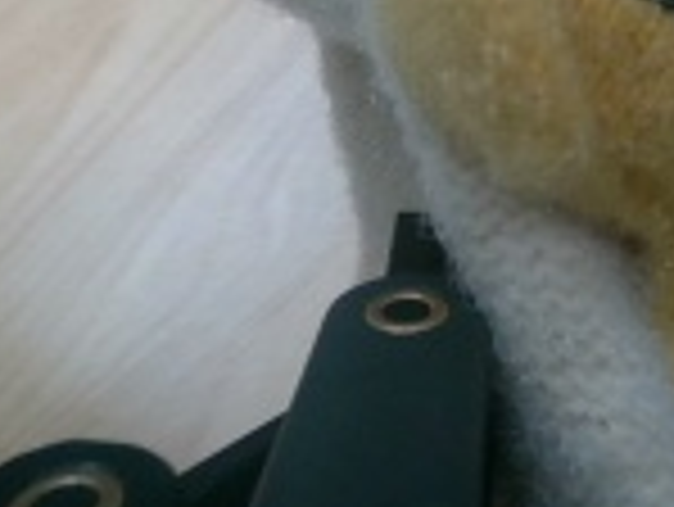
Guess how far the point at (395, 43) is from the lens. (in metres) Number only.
0.081

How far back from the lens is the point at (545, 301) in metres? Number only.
0.081

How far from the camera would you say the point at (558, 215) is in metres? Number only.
0.082

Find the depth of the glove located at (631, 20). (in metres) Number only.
0.070

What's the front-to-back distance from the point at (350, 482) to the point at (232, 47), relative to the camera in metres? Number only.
0.224

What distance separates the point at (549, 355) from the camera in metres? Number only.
0.081

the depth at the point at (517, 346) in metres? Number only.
0.082

